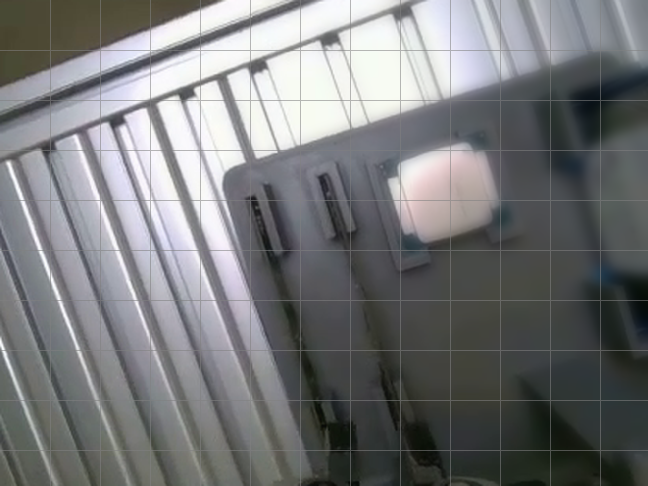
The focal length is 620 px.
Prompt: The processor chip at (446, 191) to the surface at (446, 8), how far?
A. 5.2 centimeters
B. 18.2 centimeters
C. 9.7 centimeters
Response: C. 9.7 centimeters

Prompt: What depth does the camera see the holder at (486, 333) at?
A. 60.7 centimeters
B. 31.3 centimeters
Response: B. 31.3 centimeters

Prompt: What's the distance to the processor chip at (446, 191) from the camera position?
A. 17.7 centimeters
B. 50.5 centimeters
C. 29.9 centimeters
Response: C. 29.9 centimeters

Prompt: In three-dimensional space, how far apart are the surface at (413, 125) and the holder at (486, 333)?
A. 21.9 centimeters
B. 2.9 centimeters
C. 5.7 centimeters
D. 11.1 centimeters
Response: D. 11.1 centimeters

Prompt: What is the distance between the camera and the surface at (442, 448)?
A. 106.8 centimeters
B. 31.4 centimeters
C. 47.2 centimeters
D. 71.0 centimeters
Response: B. 31.4 centimeters

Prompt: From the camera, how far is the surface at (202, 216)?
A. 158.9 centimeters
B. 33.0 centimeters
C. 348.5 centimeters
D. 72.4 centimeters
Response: B. 33.0 centimeters

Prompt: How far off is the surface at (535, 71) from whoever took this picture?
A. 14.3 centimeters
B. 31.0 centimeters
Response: B. 31.0 centimeters

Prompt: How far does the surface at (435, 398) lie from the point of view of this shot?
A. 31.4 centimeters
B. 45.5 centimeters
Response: A. 31.4 centimeters

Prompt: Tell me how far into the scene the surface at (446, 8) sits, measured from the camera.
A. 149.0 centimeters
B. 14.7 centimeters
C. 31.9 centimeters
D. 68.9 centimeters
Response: C. 31.9 centimeters

